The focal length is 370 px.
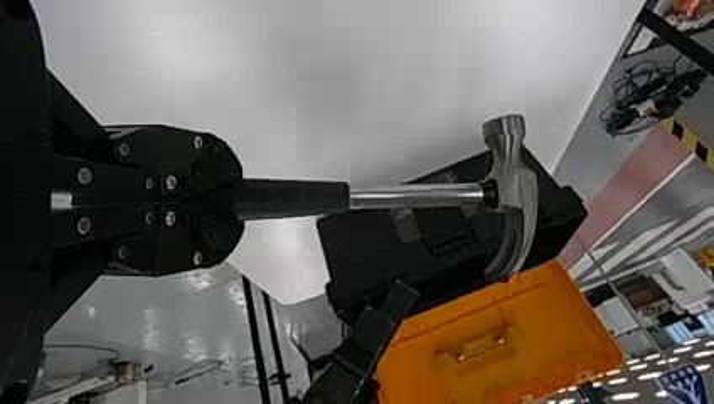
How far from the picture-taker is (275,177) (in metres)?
0.443

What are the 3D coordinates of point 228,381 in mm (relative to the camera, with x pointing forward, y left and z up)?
(4176, 1484, -2086)

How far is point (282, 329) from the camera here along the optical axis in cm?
345.1

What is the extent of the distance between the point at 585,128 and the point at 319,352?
368.2cm

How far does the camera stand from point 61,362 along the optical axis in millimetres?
2570

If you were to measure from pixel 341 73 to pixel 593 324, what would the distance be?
1.793 ft

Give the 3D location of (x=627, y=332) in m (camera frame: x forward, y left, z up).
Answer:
(5.967, -4.454, -2.184)

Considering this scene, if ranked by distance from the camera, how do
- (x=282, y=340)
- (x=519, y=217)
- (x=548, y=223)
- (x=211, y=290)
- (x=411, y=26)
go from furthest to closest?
(x=282, y=340) → (x=211, y=290) → (x=548, y=223) → (x=411, y=26) → (x=519, y=217)

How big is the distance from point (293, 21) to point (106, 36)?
13.6 centimetres

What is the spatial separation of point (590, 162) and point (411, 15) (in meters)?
2.767

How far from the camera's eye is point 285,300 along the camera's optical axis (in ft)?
2.521

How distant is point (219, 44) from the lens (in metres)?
0.290

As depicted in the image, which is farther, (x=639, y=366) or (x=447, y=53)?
(x=639, y=366)

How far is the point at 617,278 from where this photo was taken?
20.532 feet

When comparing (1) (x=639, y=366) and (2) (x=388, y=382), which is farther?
(1) (x=639, y=366)

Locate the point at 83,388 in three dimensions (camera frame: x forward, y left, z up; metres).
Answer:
(2.695, 2.038, -1.400)

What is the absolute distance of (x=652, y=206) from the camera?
381.3cm

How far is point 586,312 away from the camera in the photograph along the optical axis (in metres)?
0.580

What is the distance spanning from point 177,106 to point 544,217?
1.429 ft

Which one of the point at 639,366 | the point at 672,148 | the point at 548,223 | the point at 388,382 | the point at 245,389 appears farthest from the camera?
the point at 639,366

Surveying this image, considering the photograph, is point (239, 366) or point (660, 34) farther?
point (239, 366)

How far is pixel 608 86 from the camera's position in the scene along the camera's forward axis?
187.2 cm

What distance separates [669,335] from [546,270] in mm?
7544
